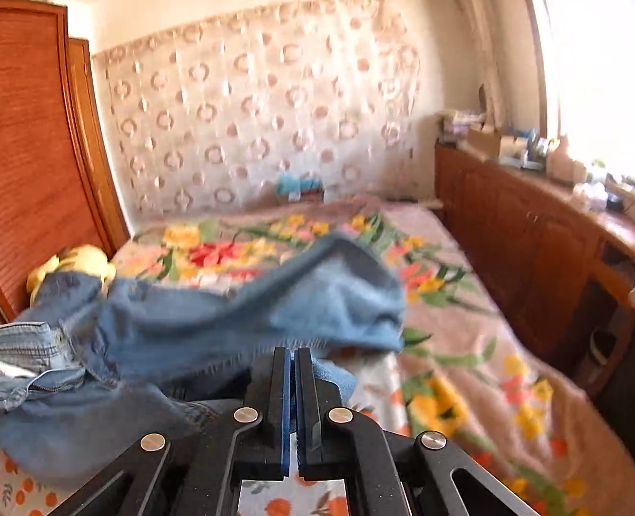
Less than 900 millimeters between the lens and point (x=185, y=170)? no
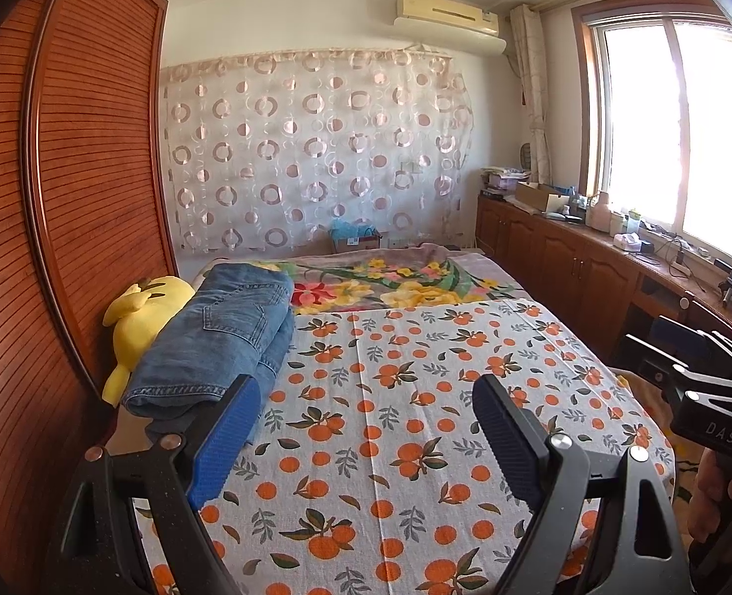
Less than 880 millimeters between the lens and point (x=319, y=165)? no
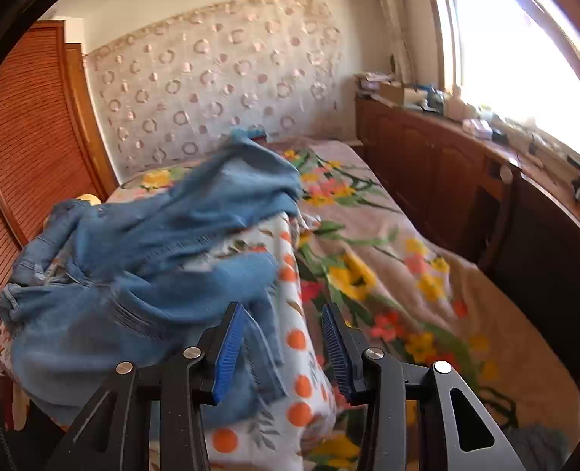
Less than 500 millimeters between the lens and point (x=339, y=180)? no
